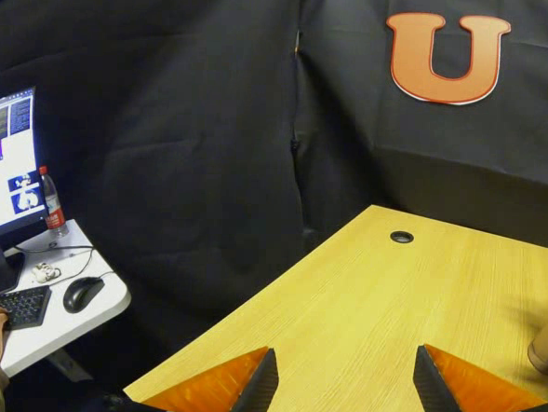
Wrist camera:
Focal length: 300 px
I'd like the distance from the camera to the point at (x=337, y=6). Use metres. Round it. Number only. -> 0.62
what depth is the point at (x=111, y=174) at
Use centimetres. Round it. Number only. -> 59
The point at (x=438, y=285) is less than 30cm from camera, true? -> no
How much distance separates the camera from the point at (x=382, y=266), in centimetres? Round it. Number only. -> 47
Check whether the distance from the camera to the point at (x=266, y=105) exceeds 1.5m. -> no
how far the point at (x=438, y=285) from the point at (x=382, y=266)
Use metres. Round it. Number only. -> 0.11
